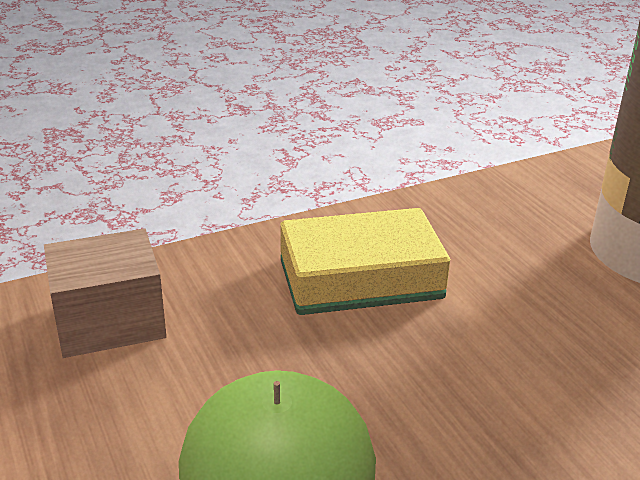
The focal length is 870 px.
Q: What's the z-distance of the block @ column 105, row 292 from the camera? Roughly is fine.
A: about 46 cm
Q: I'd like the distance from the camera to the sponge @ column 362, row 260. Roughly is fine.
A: about 51 cm
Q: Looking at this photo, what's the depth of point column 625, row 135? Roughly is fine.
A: about 52 cm
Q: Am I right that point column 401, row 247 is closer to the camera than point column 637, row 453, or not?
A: no
